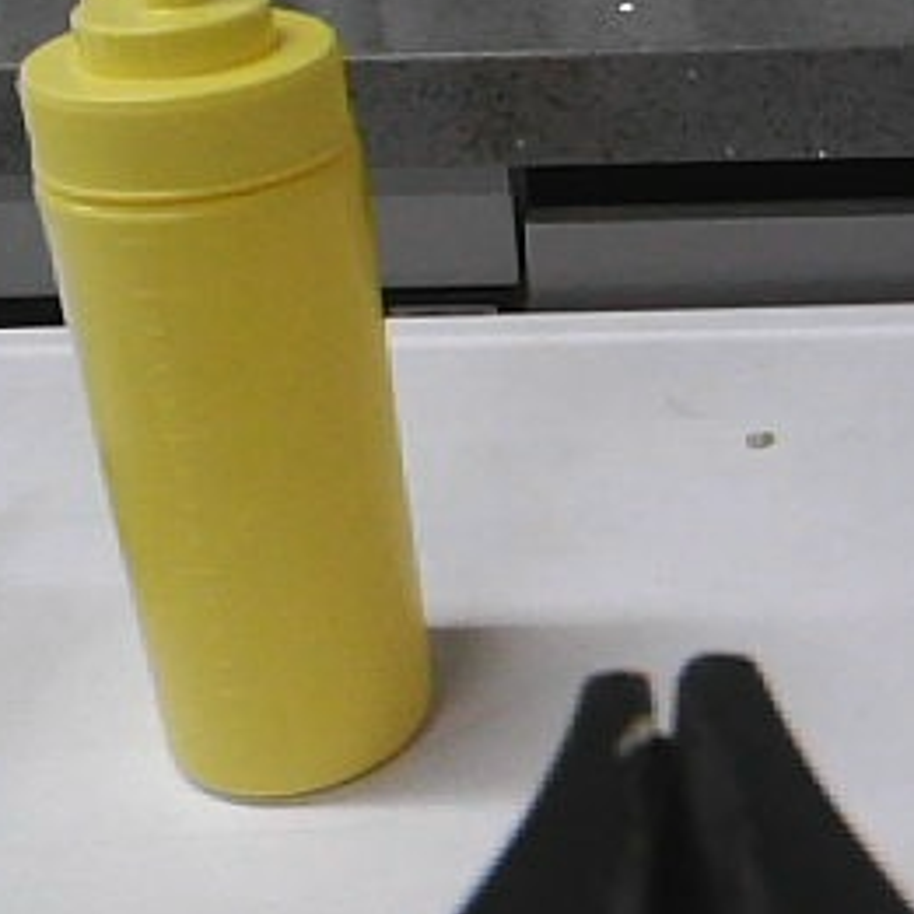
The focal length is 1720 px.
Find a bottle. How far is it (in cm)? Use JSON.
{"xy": [201, 190], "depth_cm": 31.8}
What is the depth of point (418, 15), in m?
0.60
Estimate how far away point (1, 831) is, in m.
0.38
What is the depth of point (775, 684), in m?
0.41
